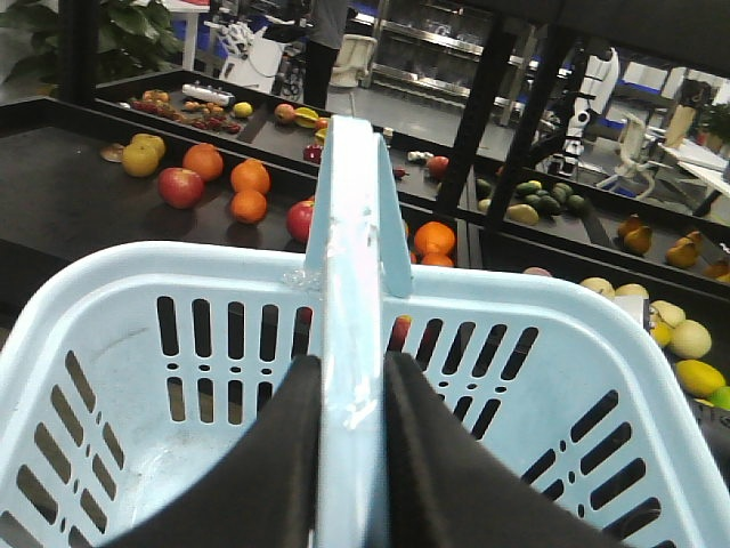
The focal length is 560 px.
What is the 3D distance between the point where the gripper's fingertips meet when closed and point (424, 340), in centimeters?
22.6

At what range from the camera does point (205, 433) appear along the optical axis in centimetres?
34.4

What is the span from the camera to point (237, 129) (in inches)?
73.63

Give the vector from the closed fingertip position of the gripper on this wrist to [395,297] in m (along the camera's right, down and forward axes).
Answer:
(0.021, -0.008, 0.150)

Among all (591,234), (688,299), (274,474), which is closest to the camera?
(274,474)

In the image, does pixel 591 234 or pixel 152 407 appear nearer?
pixel 152 407

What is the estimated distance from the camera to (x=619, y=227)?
1.843 m

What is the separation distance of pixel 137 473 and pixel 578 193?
2.055m

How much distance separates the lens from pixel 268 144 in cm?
184.6

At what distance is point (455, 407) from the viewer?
1.089 feet

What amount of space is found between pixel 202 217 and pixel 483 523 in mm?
1215

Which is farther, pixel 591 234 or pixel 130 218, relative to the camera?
pixel 591 234

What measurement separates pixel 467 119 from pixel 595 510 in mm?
1163

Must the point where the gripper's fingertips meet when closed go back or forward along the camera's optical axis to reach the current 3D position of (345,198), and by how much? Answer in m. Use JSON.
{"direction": "forward", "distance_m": 0.037}

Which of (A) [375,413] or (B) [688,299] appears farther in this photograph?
(B) [688,299]

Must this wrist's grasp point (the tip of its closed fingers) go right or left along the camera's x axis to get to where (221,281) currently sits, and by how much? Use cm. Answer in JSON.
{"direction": "left", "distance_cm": 6.1}

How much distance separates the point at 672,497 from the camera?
220 millimetres

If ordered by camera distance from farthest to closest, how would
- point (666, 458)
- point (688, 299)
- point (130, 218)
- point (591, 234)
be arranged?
point (591, 234) > point (688, 299) > point (130, 218) > point (666, 458)

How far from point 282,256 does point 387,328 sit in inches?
2.38

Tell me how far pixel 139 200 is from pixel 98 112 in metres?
0.409

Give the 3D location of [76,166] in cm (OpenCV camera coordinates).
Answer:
(-63.0, -19.4, 130.4)

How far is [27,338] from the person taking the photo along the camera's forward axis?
0.709 ft

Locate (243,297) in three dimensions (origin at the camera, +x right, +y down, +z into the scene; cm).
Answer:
(-5.1, 2.2, 26.7)

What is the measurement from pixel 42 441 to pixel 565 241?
56.11 inches

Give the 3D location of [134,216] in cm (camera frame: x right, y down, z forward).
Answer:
(-44.1, -6.9, 114.9)

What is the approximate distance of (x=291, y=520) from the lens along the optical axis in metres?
0.065

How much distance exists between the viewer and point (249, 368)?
0.311m
